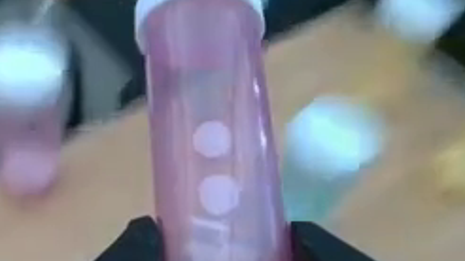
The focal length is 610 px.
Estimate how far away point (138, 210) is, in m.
0.233
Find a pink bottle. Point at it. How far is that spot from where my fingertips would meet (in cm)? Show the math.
Where the fingertips would meet: pixel (224, 251), depth ≈ 11.0 cm
Pink bottle: pixel (197, 14), depth ≈ 11.7 cm
Forward = object depth - fingertip depth = 11.7 - 11.0 = 0.7 cm
Right of the fingertips ≈ -0.4 cm
Down from the fingertips ≈ -4.4 cm
Total distance = √(forward² + right² + down²) = √(0.7² + (-0.4)² + (-4.4)²) = 4.5 cm
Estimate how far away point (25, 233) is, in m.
0.221
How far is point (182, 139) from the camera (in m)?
0.108
